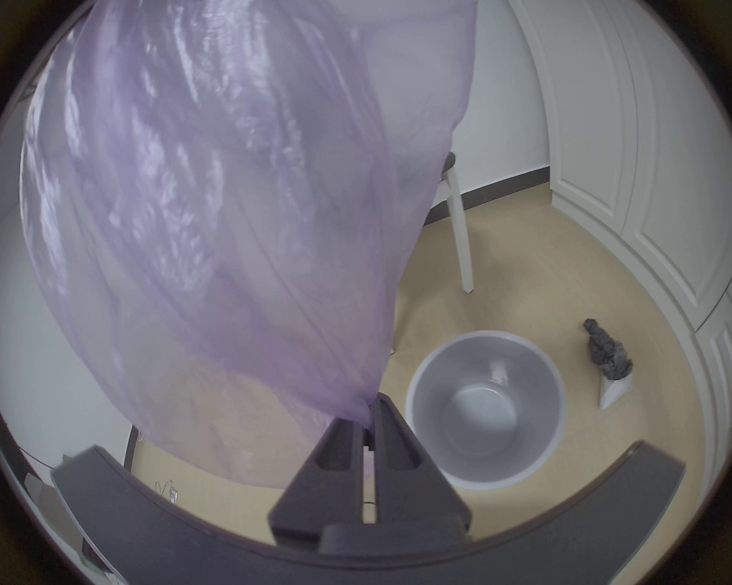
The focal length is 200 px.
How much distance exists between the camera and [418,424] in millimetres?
267

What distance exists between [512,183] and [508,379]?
38.86 inches

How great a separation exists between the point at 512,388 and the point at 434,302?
1.230ft

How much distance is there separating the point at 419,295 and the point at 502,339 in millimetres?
438

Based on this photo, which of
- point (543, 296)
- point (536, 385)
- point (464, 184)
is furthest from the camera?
point (464, 184)

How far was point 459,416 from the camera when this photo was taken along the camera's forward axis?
40.3 cm

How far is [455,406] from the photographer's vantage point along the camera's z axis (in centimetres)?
42.0

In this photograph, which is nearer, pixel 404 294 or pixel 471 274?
pixel 471 274

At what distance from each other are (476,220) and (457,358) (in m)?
0.759

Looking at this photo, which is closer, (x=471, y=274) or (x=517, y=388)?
(x=517, y=388)

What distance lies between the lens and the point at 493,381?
0.375m

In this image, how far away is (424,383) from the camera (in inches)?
11.97

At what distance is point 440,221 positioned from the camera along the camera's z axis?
0.927 m

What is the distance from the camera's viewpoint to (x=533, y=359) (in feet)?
0.762

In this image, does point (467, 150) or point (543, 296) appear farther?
point (467, 150)

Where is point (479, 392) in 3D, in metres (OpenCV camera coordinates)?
(0.278, 0.241, 0.407)

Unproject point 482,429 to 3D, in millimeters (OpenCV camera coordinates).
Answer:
(271, 314, 360)

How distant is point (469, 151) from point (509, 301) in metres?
0.684

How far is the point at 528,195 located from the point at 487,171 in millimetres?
258

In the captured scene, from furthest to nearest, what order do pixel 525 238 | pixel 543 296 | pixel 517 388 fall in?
pixel 525 238 > pixel 543 296 > pixel 517 388

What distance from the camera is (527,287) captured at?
1.680 feet

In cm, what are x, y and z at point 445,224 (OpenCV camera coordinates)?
(38.9, -33.7, 89.1)

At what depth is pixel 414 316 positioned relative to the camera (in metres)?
0.654
